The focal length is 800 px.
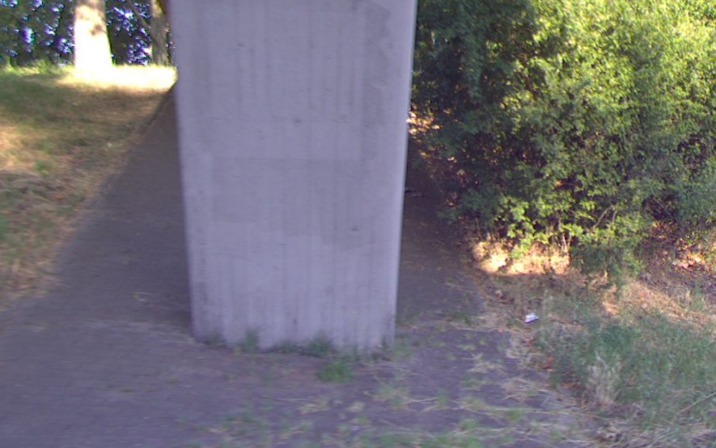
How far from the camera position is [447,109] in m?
8.23

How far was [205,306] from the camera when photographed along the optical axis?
578 cm

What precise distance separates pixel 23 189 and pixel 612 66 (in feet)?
18.4

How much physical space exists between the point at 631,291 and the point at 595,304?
2.75 ft

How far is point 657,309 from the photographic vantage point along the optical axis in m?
7.97

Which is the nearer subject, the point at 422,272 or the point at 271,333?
the point at 271,333

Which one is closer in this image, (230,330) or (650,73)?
(230,330)

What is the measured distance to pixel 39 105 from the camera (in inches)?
447

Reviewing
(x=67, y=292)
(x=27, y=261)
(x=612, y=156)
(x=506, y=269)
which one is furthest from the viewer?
(x=506, y=269)

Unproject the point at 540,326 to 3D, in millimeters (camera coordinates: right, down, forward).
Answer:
(1592, 861, 6832)

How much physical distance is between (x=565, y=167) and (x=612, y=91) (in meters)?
0.87

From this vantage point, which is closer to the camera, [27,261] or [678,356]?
[678,356]

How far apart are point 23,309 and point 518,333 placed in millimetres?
3745

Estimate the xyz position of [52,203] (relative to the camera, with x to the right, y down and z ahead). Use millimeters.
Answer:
(-2708, -170, 7891)

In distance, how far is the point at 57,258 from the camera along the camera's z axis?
6.96 meters

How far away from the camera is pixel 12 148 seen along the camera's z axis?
923 cm

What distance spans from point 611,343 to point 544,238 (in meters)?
2.37

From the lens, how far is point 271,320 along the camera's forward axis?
5903mm

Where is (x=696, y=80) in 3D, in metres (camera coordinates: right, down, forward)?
(3.76, -1.54, 8.46)

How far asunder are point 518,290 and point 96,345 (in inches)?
155

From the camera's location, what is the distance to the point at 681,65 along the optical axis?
815cm

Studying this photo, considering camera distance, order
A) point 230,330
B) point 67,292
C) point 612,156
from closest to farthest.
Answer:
point 230,330, point 67,292, point 612,156

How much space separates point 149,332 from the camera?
19.3 feet
